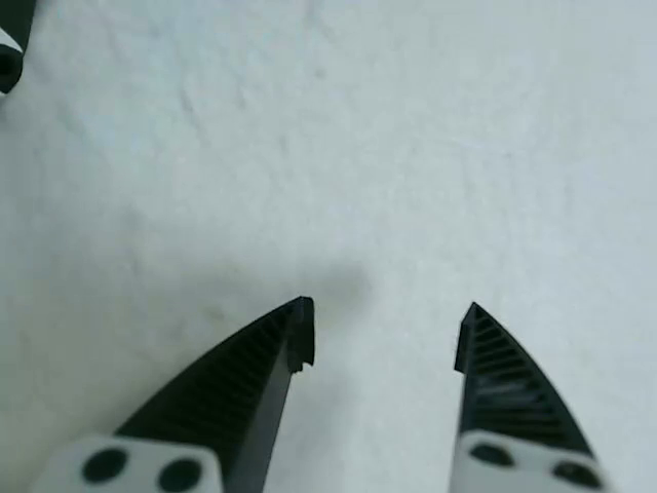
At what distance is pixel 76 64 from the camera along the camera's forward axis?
6.00 inches

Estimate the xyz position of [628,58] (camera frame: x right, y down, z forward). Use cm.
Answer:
(12.7, -8.3, 20.4)

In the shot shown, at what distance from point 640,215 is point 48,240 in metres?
0.213

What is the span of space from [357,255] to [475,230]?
0.151ft

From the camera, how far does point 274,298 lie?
149mm

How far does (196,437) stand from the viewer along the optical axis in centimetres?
8.1

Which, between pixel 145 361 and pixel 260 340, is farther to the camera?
pixel 145 361

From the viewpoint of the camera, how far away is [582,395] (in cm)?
16.4

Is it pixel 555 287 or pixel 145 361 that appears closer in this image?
pixel 145 361

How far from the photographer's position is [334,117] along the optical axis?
16.8 centimetres

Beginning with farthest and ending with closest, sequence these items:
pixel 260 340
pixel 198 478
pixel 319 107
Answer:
pixel 319 107, pixel 260 340, pixel 198 478

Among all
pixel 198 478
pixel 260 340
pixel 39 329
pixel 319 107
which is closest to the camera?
pixel 198 478

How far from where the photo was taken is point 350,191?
16.3cm

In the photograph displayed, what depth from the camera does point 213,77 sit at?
0.161m

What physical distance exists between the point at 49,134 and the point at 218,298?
7.4 centimetres

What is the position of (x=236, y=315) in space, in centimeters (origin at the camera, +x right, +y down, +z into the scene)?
(-3.2, 2.2, 14.6)

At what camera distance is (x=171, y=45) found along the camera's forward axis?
0.161 metres

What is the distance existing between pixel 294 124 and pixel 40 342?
0.104 metres

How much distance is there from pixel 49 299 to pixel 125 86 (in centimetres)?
7.2

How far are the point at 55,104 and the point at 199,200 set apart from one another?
54 mm

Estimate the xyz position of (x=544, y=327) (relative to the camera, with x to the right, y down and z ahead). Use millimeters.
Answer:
(74, 29, 167)

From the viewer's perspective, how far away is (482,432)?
0.081 meters

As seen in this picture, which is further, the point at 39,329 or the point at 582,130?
the point at 582,130
